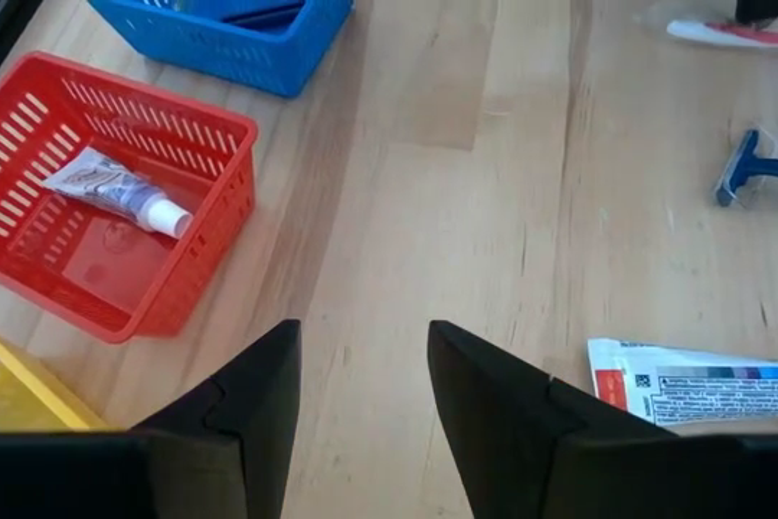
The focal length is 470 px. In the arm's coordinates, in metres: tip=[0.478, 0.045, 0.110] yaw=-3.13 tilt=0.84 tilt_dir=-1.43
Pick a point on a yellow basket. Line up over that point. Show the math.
Yellow basket: pixel (9, 389)
Spot straight below the gripper: (384, 422)
Error right in the picture ≈ -0.162 m
Error up in the picture ≈ 0.012 m
Picture right, in the arm's axes = (cos(yaw), sin(yaw)) = (cos(-3.13), sin(-3.13)) = (-1.000, -0.012)
Picture up, in the arm's axes = (-sin(yaw), cos(yaw)) = (0.012, -1.000)
Move = error right × picture right + error up × picture up = -0.162 × (-1.000, -0.012) + 0.012 × (0.012, -1.000) = (0.162, -0.010) m
Goal = tip + move = (0.478, 0.045) + (0.162, -0.010) = (0.640, 0.035) m
Length of the move = √(0.162² + (-0.010)²) = 0.162 m
Lined up before the move (within 0.02 m)? 0.162 ≥ 0.02, so no
